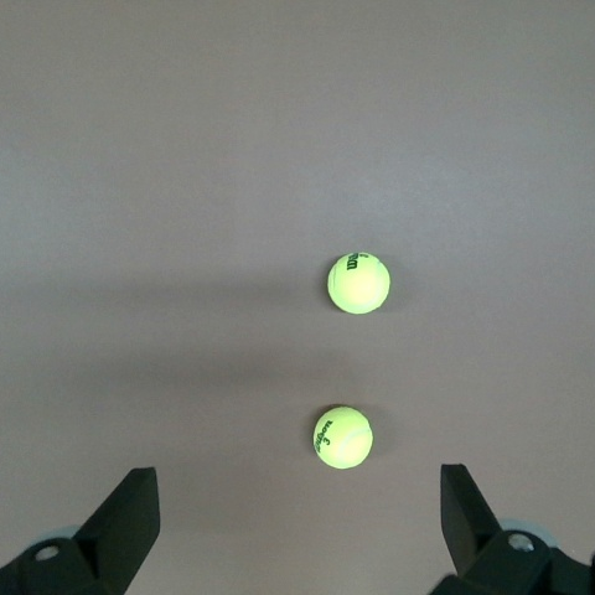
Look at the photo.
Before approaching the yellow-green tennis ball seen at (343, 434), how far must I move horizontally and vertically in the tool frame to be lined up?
0.028 m right / 0.129 m down
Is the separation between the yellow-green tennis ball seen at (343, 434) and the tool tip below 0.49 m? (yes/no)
yes
